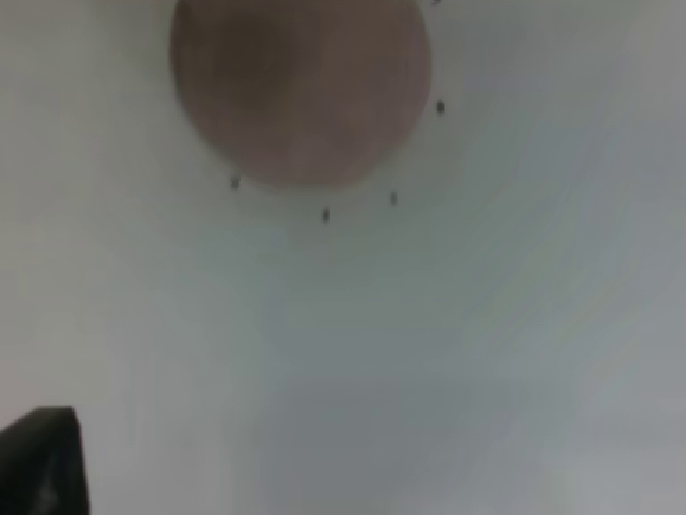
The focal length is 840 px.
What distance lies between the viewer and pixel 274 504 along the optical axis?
23.4 centimetres

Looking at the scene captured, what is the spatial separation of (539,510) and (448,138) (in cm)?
10.6

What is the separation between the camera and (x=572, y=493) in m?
0.234

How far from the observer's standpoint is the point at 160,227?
22.5 cm

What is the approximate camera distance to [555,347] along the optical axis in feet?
0.751

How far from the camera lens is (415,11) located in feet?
0.714

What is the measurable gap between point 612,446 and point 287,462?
0.090m

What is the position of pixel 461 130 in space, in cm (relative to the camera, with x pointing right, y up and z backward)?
(3.1, 3.4, -22.2)

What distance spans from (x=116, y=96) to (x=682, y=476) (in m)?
0.185

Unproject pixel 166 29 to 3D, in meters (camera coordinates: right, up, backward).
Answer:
(-0.046, 0.059, -0.219)

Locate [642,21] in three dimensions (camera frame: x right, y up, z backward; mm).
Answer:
(78, 62, -219)

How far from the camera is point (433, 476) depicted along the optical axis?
233 millimetres

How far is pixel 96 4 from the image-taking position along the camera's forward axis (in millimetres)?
219

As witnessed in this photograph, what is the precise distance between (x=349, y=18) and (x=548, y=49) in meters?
0.053

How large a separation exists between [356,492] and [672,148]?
5.00 inches

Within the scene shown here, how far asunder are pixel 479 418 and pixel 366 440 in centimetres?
3.2

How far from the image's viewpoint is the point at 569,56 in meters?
0.220

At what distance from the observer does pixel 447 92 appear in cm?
22.1
